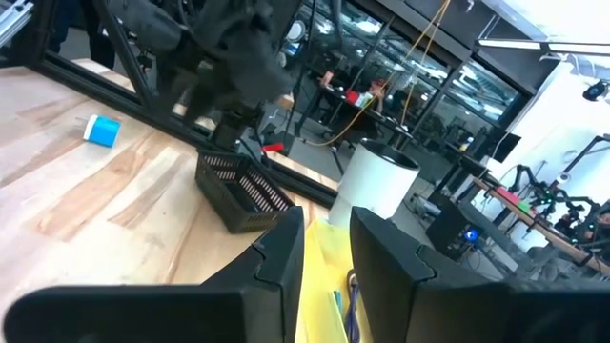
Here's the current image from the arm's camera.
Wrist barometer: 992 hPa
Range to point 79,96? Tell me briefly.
The camera is separated from point 79,96 by 54.4 centimeters.

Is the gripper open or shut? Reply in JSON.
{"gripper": "open"}

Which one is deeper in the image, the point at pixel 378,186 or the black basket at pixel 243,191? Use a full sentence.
Given the black basket at pixel 243,191 and the point at pixel 378,186, the farther one from the lens is the black basket.

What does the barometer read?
The wrist barometer reads 992 hPa.

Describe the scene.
A gripper's dark fingers reach over a wooden tabletop with a black basket, a small blue object, a white cylinder and something yellow on or near it. A blurry dark robot arm hangs above the table. Behind it is a workshop or lab with large windows, cables and more equipment on a bench.

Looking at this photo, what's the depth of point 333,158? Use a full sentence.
The estimated depth of point 333,158 from the camera is 394.0 centimeters.

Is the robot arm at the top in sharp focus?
No, the dark arm near the top is blurry.

